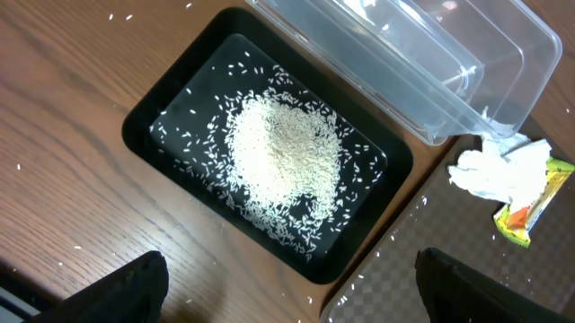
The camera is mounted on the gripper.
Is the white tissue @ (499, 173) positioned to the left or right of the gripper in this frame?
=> Right.
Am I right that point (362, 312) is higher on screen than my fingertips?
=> No.
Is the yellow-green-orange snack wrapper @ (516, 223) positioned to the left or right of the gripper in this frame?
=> Right.
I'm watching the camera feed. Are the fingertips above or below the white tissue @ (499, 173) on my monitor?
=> Below.
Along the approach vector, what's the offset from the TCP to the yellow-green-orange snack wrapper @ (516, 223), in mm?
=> 237 millimetres.
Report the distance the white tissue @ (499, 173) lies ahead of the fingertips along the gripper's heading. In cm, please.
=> 25.5 centimetres.
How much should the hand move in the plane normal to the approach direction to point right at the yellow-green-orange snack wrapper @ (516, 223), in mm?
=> Right by 299 millimetres, then down by 170 millimetres.
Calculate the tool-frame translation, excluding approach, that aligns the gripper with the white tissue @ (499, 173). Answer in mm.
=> Right by 269 millimetres, then down by 104 millimetres.
